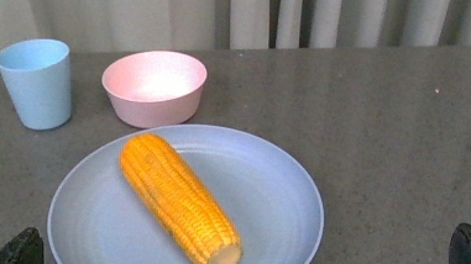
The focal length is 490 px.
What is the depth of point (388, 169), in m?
0.487
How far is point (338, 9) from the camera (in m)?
0.690
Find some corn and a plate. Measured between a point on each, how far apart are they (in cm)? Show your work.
Corn: at (161, 178), depth ≈ 40.4 cm
Plate: at (111, 249), depth ≈ 39.5 cm
Difference in the image plane ≈ 6.9 cm
Depth difference = 40.4 − 39.5 = 0.9 cm
Total distance = √(difference in the image plane² + depth difference²) = √(6.9² + 0.9²) = 7.0 cm
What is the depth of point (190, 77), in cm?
59.4
